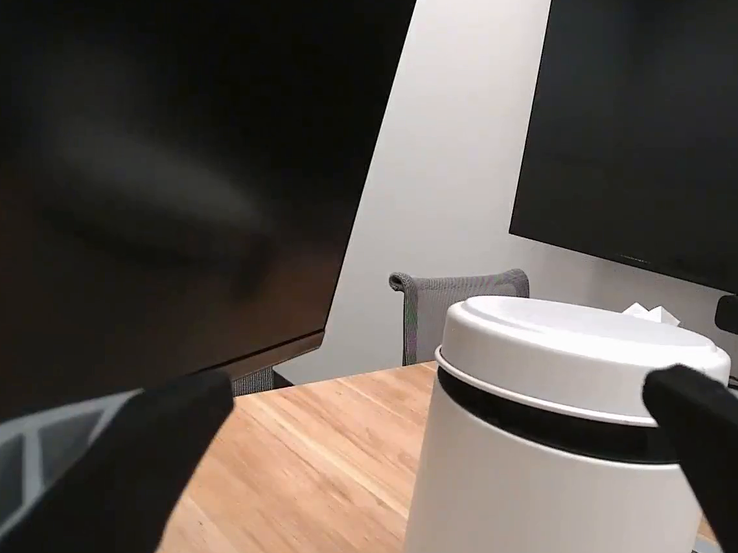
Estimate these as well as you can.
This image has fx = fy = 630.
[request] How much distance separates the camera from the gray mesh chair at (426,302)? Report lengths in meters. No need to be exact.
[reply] 1.20 m
